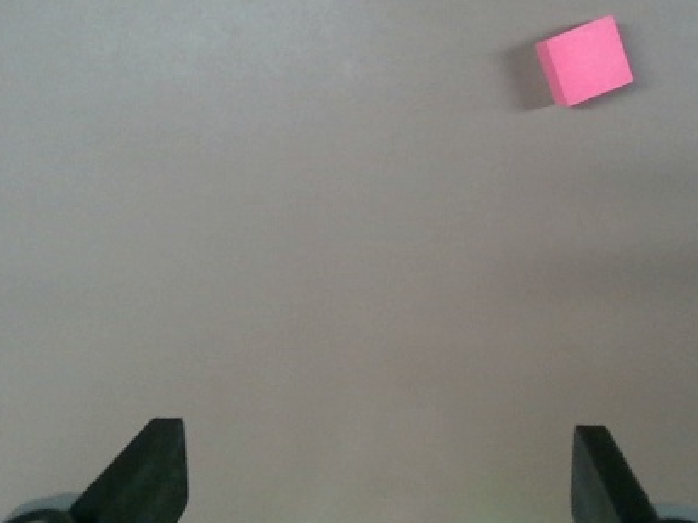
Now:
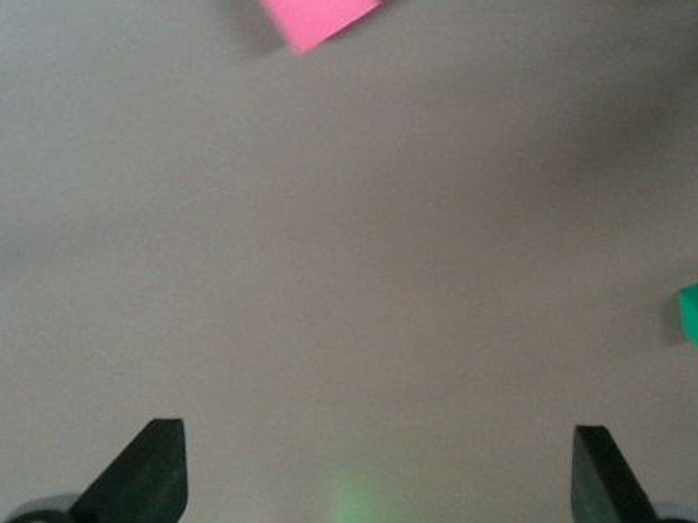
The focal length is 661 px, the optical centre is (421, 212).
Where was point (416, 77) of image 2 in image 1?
[638, 148]
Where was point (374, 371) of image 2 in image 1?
[547, 395]
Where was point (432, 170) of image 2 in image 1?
[634, 226]
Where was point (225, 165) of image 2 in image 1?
[476, 188]
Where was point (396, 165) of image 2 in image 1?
[607, 216]
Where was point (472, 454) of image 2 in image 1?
hidden
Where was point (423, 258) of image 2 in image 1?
[611, 301]
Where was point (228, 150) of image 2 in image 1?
[482, 177]
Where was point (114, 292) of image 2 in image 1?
[364, 273]
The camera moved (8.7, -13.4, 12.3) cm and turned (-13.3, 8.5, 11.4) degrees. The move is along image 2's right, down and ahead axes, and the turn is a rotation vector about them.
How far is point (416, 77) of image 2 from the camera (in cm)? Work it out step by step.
In image 1: (638, 148)
Lens distortion: small
Corrected for the turn = (638, 148) rotated by (13.3, -8.5, -11.4) degrees = (511, -41)
Shift in y = -41 − 77 = -118 px
Pixels from centre = -41 − 212 = -253 px
Depth = (focal length × move down − pixels from centre × move ahead) / shift = (661 × (-13.4) − (-253) × 12.3) / (-118) = (-8857.4 − (-3111.9)) / (-118) = -5745.5 / (-118) = 48.7 cm
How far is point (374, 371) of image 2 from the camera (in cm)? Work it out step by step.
In image 1: (547, 395)
Lens distortion: small
Corrected for the turn = (547, 395) rotated by (13.3, -8.5, -11.4) degrees = (462, 219)
Shift in y = 219 − 371 = -152 px
Pixels from centre = 219 − 212 = 7 px
Depth = (focal length × move down − pixels from centre × move ahead) / shift = (661 × (-13.4) − 7 × 12.3) / (-152) = (-8857.4 − 86.1) / (-152) = -8943.5 / (-152) = 58.8 cm
